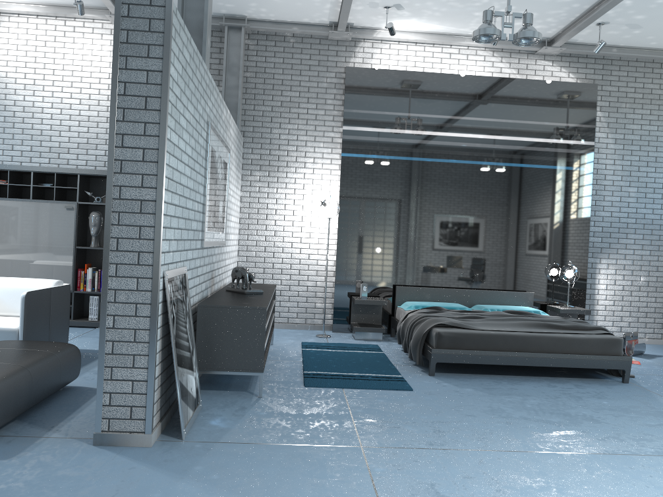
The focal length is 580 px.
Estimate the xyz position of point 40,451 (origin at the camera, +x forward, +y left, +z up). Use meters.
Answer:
(3.11, 1.55, -1.08)

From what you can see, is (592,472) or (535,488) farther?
(592,472)

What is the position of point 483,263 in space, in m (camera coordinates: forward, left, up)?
(7.80, -2.03, -0.20)

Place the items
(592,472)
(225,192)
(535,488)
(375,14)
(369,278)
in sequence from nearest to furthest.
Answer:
(535,488), (592,472), (225,192), (375,14), (369,278)

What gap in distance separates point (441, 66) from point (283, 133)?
232 cm

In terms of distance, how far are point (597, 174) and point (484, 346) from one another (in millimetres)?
3920

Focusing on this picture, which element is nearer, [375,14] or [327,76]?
[375,14]

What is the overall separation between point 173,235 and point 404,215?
4.56 m

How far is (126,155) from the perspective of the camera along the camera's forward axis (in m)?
3.23

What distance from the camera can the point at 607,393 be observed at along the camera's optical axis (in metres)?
5.09

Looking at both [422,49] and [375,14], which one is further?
[422,49]

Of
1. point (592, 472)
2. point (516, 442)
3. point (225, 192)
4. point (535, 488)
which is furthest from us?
point (225, 192)

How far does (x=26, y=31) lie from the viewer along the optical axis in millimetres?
7534

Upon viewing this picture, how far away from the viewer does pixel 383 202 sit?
7.70 metres

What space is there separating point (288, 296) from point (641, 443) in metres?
4.81

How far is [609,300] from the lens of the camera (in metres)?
8.07

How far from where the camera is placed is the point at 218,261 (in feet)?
19.1

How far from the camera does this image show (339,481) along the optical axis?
2924 millimetres

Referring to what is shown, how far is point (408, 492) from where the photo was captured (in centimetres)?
283

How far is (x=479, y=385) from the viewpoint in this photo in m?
5.14

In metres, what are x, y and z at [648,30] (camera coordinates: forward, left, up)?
(7.22, -3.91, 2.69)

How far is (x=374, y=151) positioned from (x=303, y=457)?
5.13 meters

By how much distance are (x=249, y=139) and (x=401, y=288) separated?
281 centimetres
